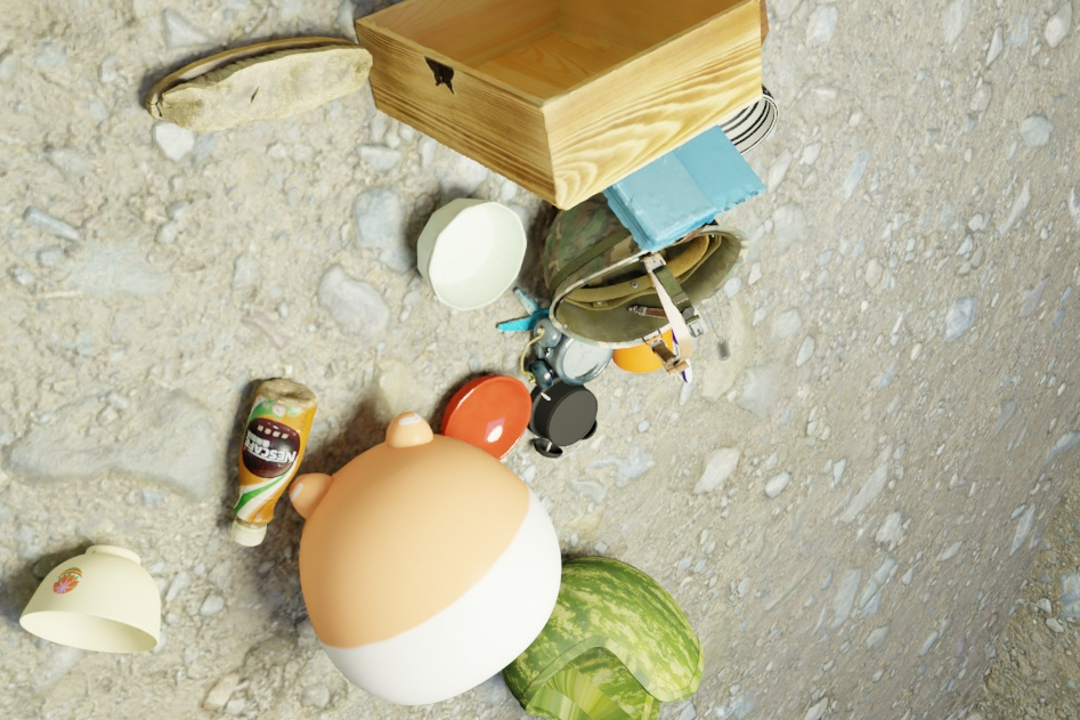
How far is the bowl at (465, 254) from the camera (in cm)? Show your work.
Opposite edges: (471, 198), (471, 310)
Real span parallel to the image plane ≈ 11.3 cm
Span in the image = 310 - 198 = 112 px
Focal length ≈ 1050 px
Depth = focal length × real span / span in the image = 1050 × 11.3 / 112 = 105.9 cm
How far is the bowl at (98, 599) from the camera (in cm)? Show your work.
Opposite edges: (19, 617), (161, 617)
Real span parallel to the image plane ≈ 12.8 cm
Span in the image = 161 - 19 = 142 px
Depth = focal length × real span / span in the image = 1050 × 12.8 / 142 = 94.6 cm
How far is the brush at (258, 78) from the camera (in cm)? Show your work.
Opposite edges: (145, 105), (371, 59)
Real span parallel to the image plane ≈ 19.1 cm
Span in the image = √((371 - 145)² + (105 - 59)²) = 231 px
Depth = focal length × real span / span in the image = 1050 × 19.1 / 231 = 86.8 cm
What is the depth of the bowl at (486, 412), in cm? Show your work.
Opposite edges: (452, 395), (526, 429)
Real span parallel to the image plane ≈ 9.3 cm
Span in the image = √((526 - 452)² + (429 - 395)²) = 81 px
Depth = focal length × real span / span in the image = 1050 × 9.3 / 81 = 120.6 cm
